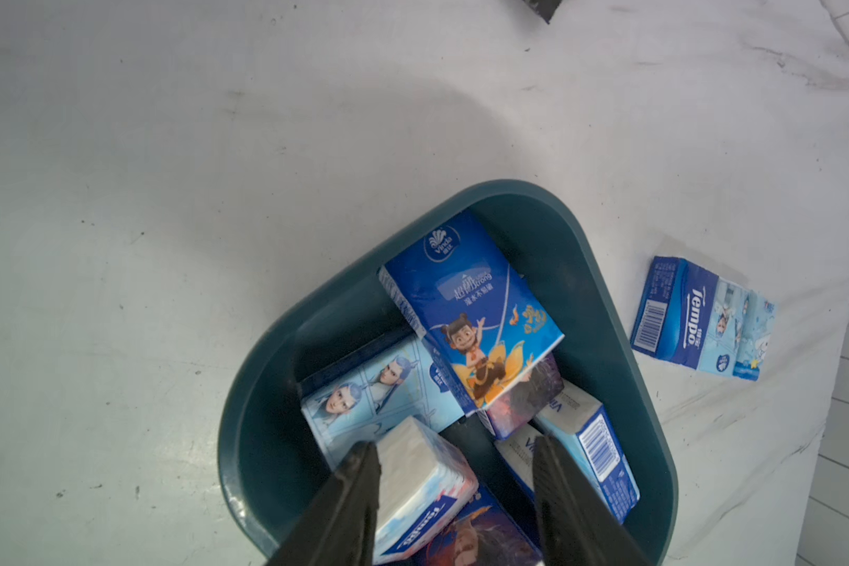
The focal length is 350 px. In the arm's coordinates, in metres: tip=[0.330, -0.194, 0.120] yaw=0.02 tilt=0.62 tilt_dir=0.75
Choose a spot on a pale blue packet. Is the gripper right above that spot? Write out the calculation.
Pale blue packet: pixel (385, 384)
Spot straight below the gripper: (367, 356)
Error right in the picture ≈ 0.006 m
Error up in the picture ≈ -0.011 m
Picture right, in the arm's axes = (cos(yaw), sin(yaw)) = (cos(0.02), sin(0.02)) = (1.000, 0.020)
Picture up, in the arm's axes = (-sin(yaw), cos(yaw)) = (-0.020, 1.000)
Move = error right × picture right + error up × picture up = 0.006 × (1.000, 0.020) + (-0.011) × (-0.020, 1.000) = (0.006, -0.011) m
New position = tip + move = (0.330, -0.194) + (0.006, -0.011) = (0.336, -0.205) m
Length of the move = √(0.006² + (-0.011)²) = 0.013 m
Lined up (within 0.02 m)? 0.013 < 0.02, so yes
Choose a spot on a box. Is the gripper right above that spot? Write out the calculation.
Box: pixel (469, 305)
Spot straight below the gripper: (367, 356)
Error right in the picture ≈ 0.035 m
Error up in the picture ≈ 0.025 m
Picture right, in the arm's axes = (cos(yaw), sin(yaw)) = (cos(0.02), sin(0.02)) = (1.000, 0.020)
Picture up, in the arm's axes = (-sin(yaw), cos(yaw)) = (-0.020, 1.000)
Move = error right × picture right + error up × picture up = 0.035 × (1.000, 0.020) + 0.025 × (-0.020, 1.000) = (0.035, 0.026) m
New position = tip + move = (0.330, -0.194) + (0.035, 0.026) = (0.365, -0.168) m
Length of the move = √(0.035² + 0.026²) = 0.044 m
Lined up (within 0.02 m)? 0.044 ≥ 0.02, so no
